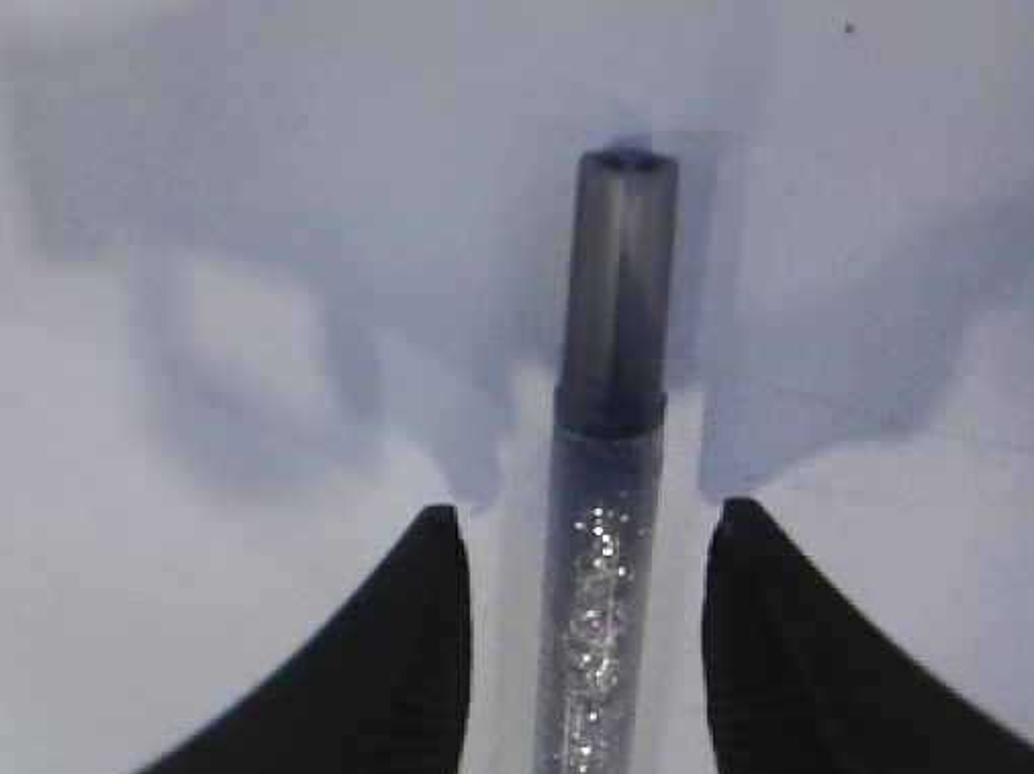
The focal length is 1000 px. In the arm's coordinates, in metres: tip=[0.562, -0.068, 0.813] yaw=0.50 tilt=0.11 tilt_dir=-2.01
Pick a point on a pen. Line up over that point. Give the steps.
Pen: pixel (607, 566)
Where the gripper would land: (583, 501)
Offset right in the image ≈ 0.004 m
Offset up in the image ≈ -0.010 m
Image right, in the arm's axes = (cos(yaw), sin(yaw)) = (cos(0.50), sin(0.50)) = (0.878, 0.479)
Image up, in the arm's axes = (-sin(yaw), cos(yaw)) = (-0.479, 0.878)
Move = offset right · image right + offset up · image up = 0.004 · (0.878, 0.479) + (-0.010) · (-0.479, 0.878) = (0.008, -0.007) m
Target = tip + move = (0.562, -0.068) + (0.008, -0.007) = (0.570, -0.075) m
Distance to move = √(0.008² + (-0.007)²) = 0.011 m
Lined up already (within 0.02 m)? 0.011 < 0.02, so yes
